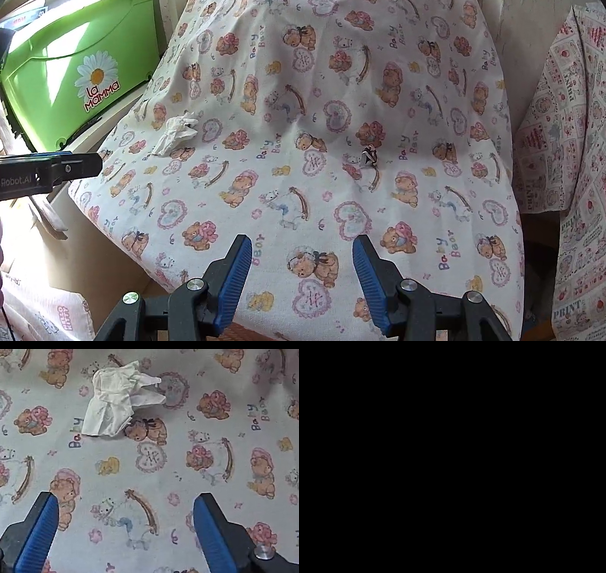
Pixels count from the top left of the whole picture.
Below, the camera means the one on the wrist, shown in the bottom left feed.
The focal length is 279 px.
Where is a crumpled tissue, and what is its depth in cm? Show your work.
Pixel: (118, 400)
Edges: (83, 419), (147, 374)
Size in the image = √((147 - 83)² + (419 - 374)²) = 78 px
True size ≈ 6.7 cm
Distance = focal length × true size / size in the image = 279 × 6.7 / 78 = 24.0 cm
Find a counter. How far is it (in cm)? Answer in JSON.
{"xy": [172, 350], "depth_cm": 25.5}
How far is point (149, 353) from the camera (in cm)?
25.7
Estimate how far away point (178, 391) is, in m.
0.260
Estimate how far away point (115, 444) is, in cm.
23.1
